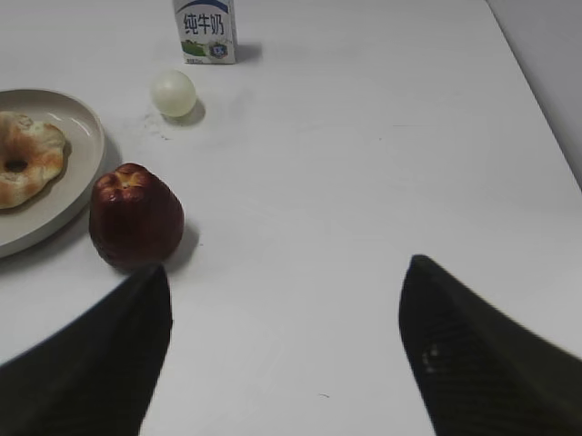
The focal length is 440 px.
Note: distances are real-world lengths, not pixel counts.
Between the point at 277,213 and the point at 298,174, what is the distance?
0.173ft

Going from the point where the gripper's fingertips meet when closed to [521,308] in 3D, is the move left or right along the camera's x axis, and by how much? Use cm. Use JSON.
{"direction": "right", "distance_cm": 17.7}

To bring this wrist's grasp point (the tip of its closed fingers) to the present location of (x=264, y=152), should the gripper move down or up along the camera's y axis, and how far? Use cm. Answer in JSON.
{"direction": "up", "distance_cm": 7.8}

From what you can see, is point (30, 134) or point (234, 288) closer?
point (234, 288)

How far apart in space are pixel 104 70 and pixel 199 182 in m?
0.25

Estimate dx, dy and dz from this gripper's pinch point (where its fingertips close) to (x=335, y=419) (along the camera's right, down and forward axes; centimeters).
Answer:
(3.0, 12.5, 19.0)

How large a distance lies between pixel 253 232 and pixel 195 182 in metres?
0.09

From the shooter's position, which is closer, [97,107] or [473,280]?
[473,280]

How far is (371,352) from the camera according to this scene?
0.34 meters

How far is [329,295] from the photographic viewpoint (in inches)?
14.37

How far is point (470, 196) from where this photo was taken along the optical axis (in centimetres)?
41.7

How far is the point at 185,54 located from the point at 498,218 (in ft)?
1.38

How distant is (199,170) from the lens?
46.3 centimetres

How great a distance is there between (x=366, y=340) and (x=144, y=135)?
32.8cm

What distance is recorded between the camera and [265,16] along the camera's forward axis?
64.3 centimetres

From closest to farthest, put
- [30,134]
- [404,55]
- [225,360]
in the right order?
[225,360] < [30,134] < [404,55]

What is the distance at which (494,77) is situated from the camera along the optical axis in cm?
53.0

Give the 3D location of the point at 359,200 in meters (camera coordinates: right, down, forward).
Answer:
(0.063, -0.001, 0.424)

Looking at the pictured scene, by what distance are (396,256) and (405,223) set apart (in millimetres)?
36

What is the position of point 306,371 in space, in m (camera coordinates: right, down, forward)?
(0.010, 0.125, 0.331)

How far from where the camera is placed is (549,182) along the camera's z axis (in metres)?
0.42

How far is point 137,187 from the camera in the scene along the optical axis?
0.34m

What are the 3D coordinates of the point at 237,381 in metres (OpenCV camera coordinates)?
(-0.041, 0.133, 0.331)

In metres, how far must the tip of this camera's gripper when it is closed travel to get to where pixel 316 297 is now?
0.25

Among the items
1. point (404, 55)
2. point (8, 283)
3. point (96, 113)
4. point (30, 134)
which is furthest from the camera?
point (404, 55)

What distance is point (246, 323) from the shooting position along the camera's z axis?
1.169 ft

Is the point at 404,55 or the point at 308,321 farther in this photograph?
the point at 404,55
